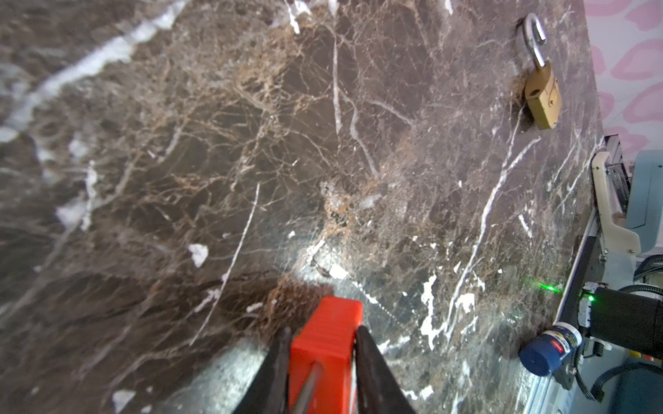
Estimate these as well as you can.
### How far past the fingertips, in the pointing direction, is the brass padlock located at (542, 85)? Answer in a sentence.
Moving straight along its axis, the tool tip reaches the level of the brass padlock located at (542, 85) after 17.6 centimeters.

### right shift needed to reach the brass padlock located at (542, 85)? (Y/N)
Y

